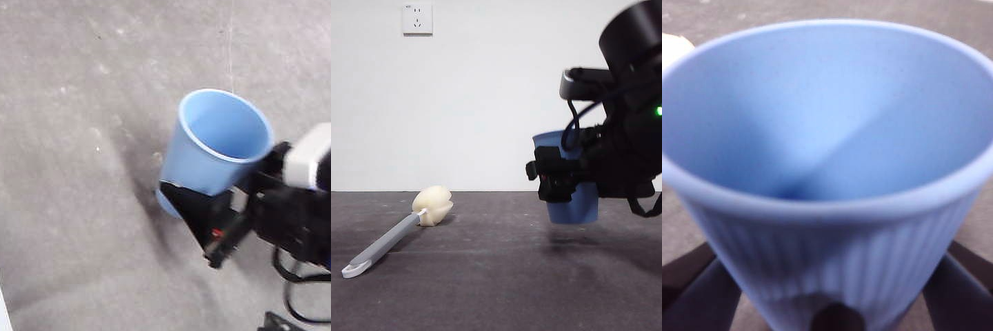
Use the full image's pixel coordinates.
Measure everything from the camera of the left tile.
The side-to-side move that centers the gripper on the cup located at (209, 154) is seven centimetres right.
